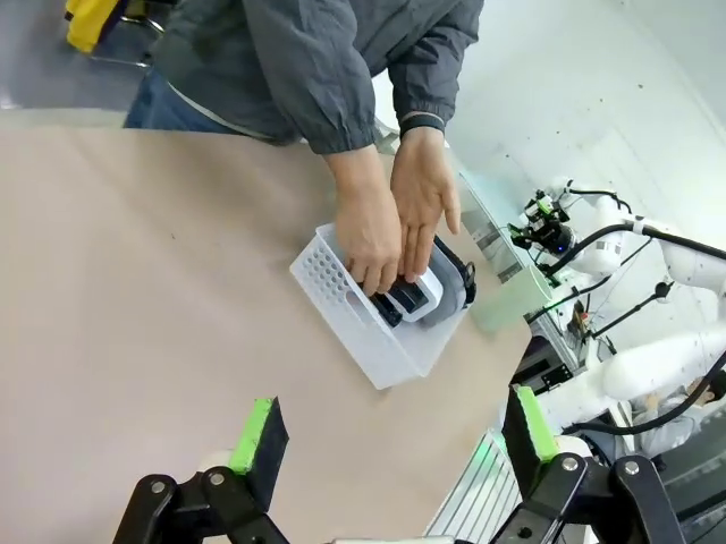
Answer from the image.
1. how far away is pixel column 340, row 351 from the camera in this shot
498 millimeters.
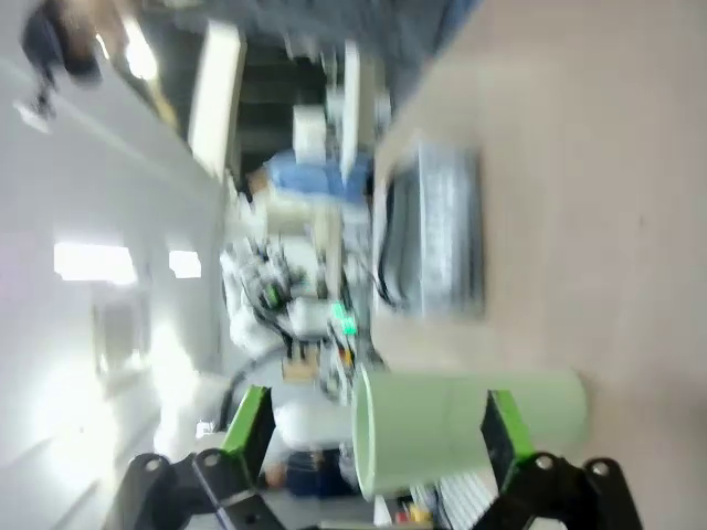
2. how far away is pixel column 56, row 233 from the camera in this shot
1962 millimeters.
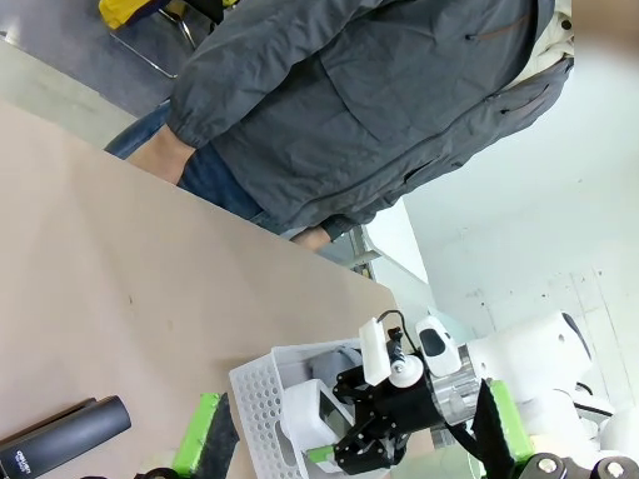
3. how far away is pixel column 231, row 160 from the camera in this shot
683 millimeters.
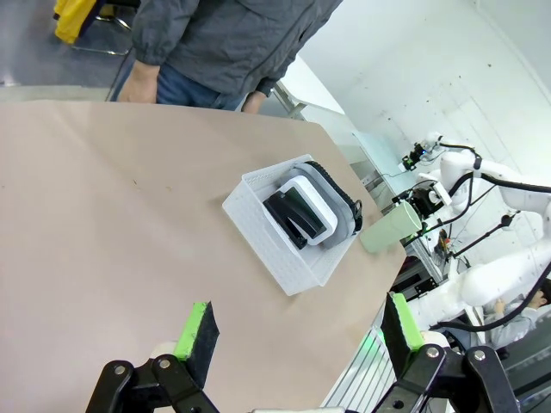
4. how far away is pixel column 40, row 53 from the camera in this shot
1306 millimeters.
